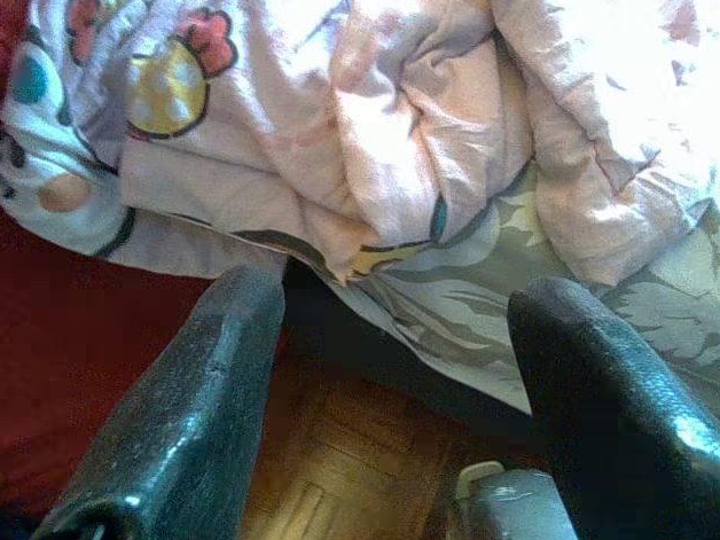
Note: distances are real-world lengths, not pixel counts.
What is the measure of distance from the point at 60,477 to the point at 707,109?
581mm

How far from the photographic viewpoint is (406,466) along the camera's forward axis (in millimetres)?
578

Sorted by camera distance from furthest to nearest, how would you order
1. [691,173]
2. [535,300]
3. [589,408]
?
1. [691,173]
2. [535,300]
3. [589,408]

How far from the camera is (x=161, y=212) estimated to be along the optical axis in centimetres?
30.7

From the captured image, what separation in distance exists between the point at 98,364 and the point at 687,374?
0.465 m

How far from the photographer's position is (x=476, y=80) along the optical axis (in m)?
0.260

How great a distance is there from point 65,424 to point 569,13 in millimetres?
495

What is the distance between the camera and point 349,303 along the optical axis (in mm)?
433

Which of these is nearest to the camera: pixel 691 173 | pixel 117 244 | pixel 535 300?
pixel 535 300

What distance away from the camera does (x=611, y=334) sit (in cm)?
7.0

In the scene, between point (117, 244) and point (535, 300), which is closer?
point (535, 300)

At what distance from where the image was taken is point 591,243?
0.237m

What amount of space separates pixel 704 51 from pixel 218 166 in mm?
292

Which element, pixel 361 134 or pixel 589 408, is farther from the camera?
pixel 361 134

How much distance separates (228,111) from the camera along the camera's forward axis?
10.87 inches

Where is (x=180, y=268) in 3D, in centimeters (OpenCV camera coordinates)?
(-13.9, 0.0, 36.3)

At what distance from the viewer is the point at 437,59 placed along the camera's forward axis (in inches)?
10.41

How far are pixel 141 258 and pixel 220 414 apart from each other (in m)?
0.320

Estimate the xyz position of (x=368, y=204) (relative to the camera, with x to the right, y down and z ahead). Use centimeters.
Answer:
(0.4, -3.4, 24.4)

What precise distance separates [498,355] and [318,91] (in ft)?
0.801

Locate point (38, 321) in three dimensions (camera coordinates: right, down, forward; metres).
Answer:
(-0.253, 0.041, 0.366)

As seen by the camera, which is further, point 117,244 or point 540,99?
point 117,244

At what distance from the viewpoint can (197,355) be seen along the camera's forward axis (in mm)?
65
